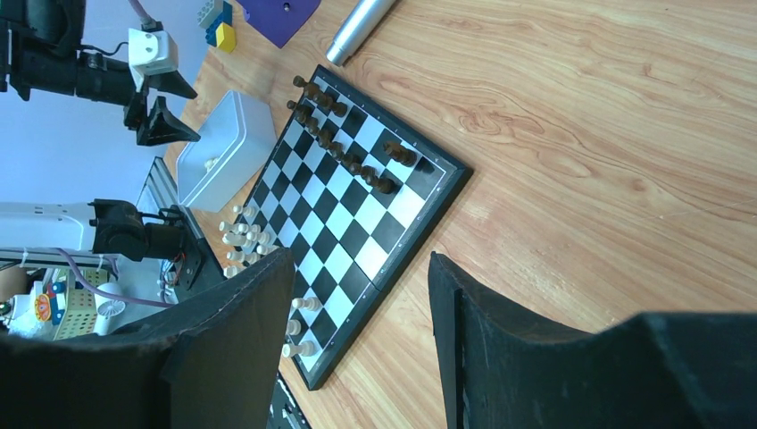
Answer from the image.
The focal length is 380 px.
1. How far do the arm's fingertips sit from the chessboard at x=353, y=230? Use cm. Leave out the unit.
25.5
